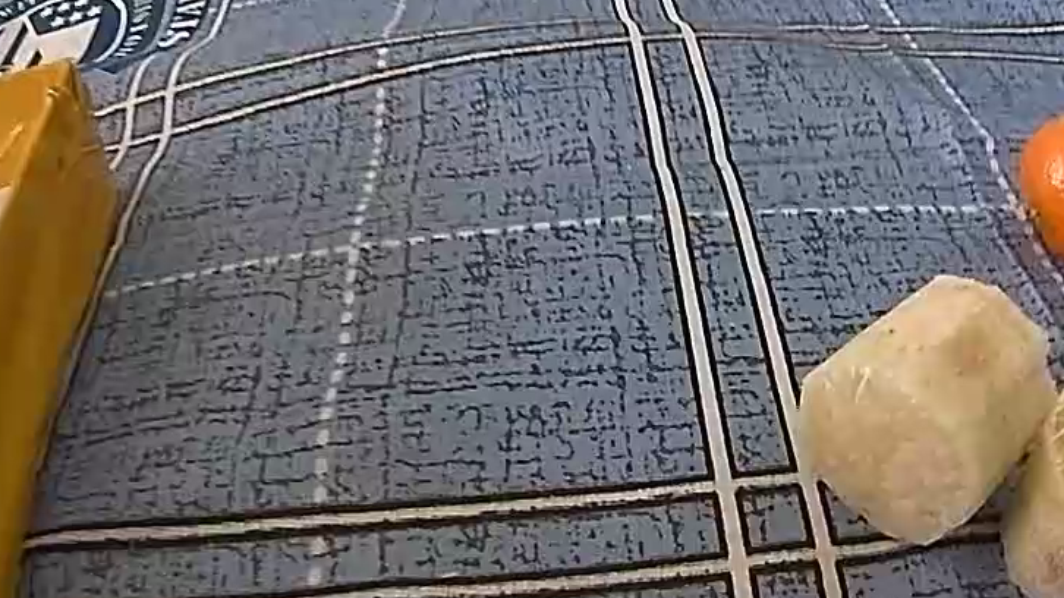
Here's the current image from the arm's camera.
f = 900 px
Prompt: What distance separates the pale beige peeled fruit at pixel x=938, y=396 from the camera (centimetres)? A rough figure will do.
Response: Looks like 12 cm.

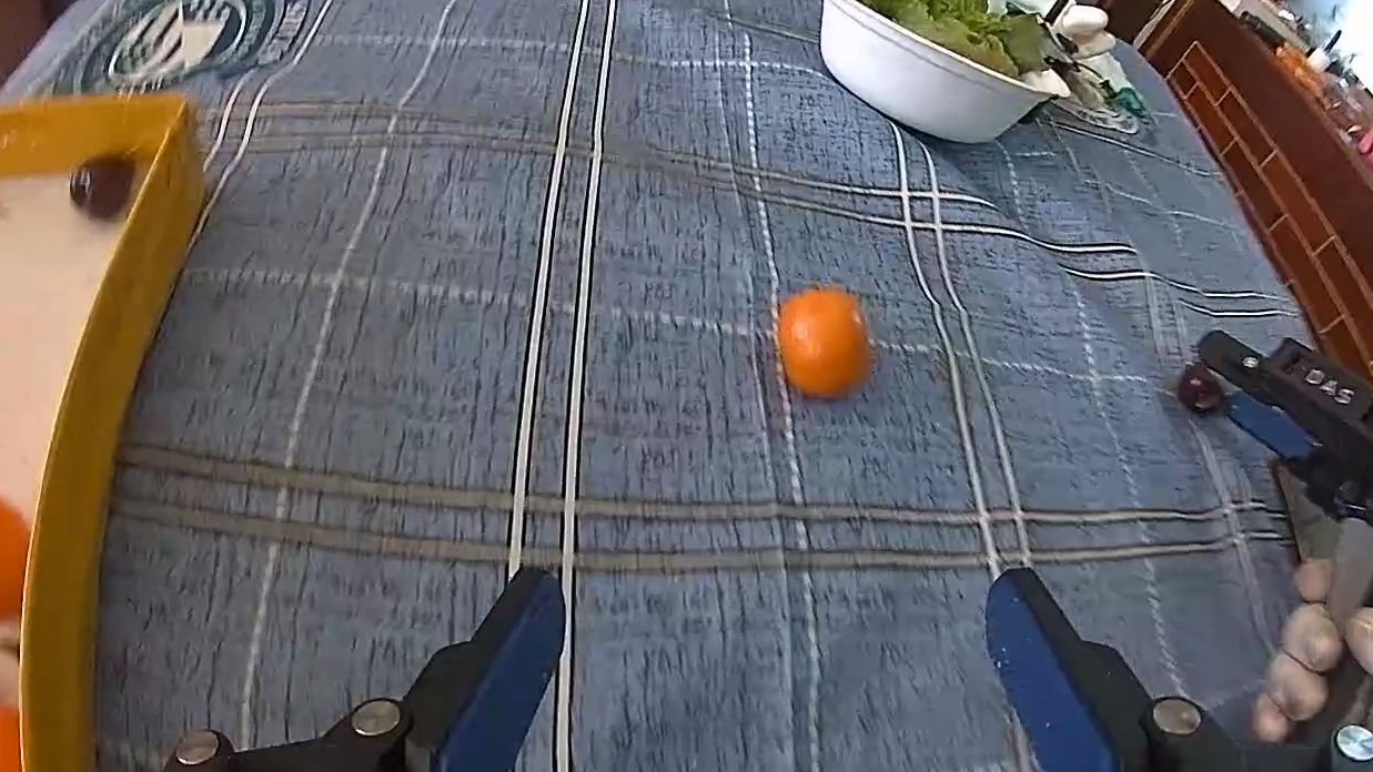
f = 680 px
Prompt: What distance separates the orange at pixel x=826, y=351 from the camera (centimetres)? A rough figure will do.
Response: Looks like 22 cm.

